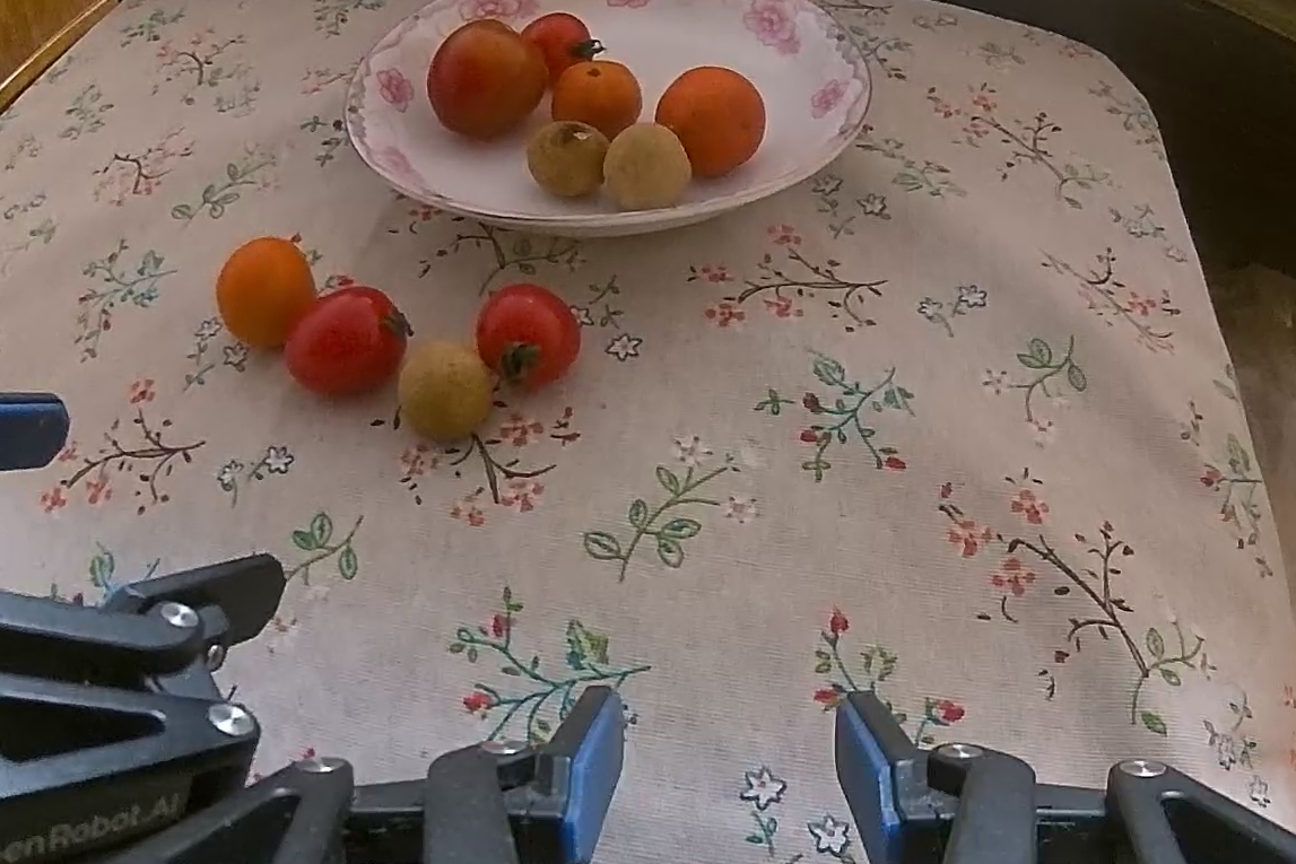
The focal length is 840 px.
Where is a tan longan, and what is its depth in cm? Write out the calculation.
Pixel: (445, 391)
Opposite edges: (445, 341), (445, 444)
Size in pixels = 444 − 341 = 103 px
Physical size ≈ 2.7 cm
Depth = focal length × physical size ÷ size in pixels = 840 × 2.7 ÷ 103 = 22.0 cm
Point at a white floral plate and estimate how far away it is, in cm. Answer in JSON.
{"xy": [833, 69], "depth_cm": 27.5}
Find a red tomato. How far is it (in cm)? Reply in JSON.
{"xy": [344, 340], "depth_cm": 20.8}
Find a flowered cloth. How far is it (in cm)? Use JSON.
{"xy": [946, 430], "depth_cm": 22.8}
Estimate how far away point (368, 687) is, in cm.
18.5
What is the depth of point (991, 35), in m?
0.347
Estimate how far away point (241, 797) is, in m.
0.077
